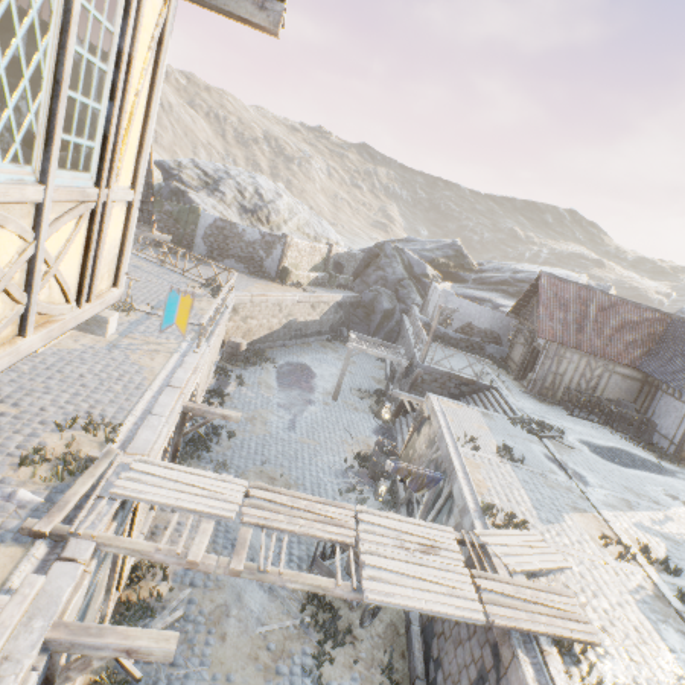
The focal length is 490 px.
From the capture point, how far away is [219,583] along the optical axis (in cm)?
1143

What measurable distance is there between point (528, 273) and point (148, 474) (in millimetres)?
41727

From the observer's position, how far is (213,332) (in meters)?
18.6

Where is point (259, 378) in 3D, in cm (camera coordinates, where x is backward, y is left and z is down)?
(-2477, 407, 183)

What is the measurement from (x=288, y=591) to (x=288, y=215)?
36478 mm

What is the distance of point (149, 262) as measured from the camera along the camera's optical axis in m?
27.2

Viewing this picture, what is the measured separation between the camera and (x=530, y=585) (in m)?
8.57

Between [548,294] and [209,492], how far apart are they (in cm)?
2145

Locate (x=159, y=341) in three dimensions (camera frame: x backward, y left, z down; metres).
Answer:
(-15.98, 5.77, 0.00)

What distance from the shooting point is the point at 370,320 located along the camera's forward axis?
37.3m

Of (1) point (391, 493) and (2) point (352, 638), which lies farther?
(1) point (391, 493)

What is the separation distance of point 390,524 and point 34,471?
615 centimetres

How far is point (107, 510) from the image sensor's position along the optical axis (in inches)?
306

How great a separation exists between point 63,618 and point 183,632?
15.5ft

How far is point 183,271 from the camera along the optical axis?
2678 cm

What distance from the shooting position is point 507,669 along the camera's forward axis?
7.33m

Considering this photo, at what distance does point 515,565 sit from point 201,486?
613 centimetres

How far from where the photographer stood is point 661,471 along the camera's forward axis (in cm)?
1833

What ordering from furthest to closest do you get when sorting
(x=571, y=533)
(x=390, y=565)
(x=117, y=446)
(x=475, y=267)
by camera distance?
1. (x=475, y=267)
2. (x=571, y=533)
3. (x=117, y=446)
4. (x=390, y=565)

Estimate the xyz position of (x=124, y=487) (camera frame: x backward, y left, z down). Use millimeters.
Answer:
(-8238, 3556, 2402)

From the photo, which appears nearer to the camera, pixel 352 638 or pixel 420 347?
pixel 352 638

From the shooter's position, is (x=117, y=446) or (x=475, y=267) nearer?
(x=117, y=446)

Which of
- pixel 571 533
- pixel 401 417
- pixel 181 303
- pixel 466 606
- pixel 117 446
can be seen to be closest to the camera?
pixel 181 303
